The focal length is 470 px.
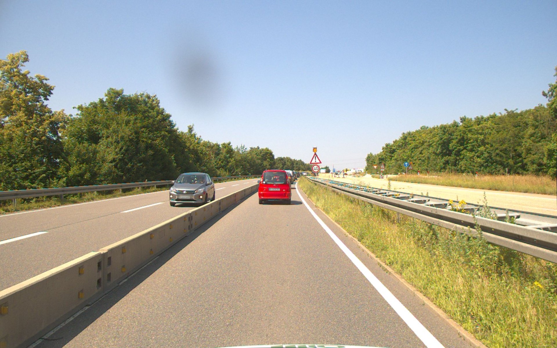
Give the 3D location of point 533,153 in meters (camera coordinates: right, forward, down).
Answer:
(26.20, 48.97, -1.79)

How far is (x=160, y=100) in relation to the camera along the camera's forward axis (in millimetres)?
48884

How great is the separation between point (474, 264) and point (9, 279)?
6.40 m

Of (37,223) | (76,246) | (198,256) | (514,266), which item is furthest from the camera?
(37,223)

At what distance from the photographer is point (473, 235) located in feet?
20.6

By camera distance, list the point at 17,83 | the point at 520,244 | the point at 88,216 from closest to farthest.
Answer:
the point at 520,244, the point at 88,216, the point at 17,83

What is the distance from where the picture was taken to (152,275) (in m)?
7.08

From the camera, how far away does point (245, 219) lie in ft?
50.8

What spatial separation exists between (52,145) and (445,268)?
30.9 metres

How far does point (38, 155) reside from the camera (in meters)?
28.8

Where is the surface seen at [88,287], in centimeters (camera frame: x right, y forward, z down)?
(-217, 523, 124)

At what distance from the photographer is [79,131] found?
3923cm

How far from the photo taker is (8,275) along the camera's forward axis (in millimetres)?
6949

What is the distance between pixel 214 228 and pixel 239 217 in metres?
3.41

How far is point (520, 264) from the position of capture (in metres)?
5.61

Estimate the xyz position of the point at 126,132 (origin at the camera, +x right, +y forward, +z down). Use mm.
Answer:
(-12986, 38771, -3088)

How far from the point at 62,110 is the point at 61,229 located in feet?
72.4

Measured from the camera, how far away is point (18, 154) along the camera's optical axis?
89.5 feet

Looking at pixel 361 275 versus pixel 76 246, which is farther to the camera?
pixel 76 246

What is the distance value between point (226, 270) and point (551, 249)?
4.54 m

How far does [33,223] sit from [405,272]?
38.2 ft

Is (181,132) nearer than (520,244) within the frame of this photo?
No

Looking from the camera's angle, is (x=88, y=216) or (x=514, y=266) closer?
(x=514, y=266)
